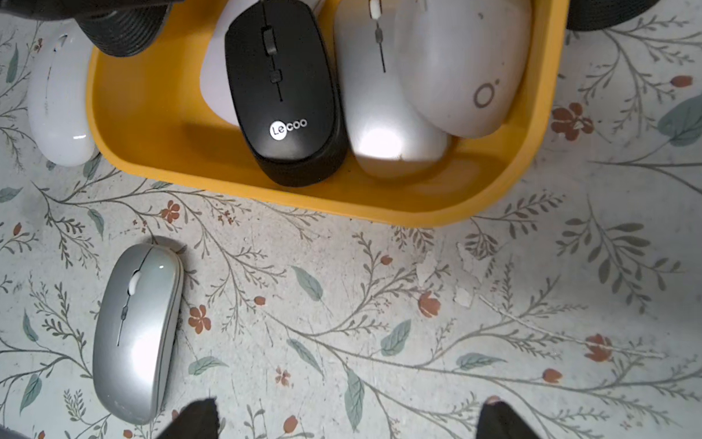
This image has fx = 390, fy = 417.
<question>What's the range from the camera to pixel (596, 117)? Measure in inches. Tell me briefly.</question>
<answer>Roughly 7.9 in from the viewpoint.</answer>
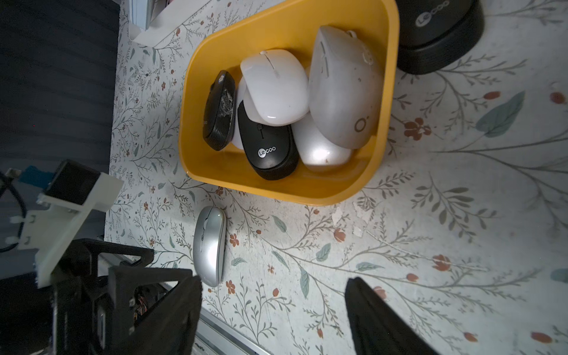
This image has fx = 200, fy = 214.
<question>What's the range from the camera to pixel (194, 105)? Measure in inches. Tell me briefly.</question>
<answer>Roughly 10.6 in from the viewpoint.</answer>
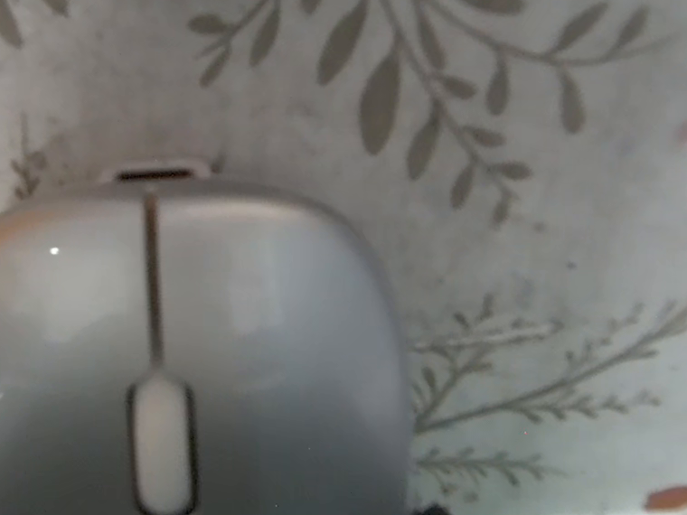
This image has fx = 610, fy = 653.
<question>What's the range from the camera to pixel (660, 117)? Measure in inches. Tell me briefly.</question>
<answer>Roughly 3.4 in from the viewpoint.</answer>
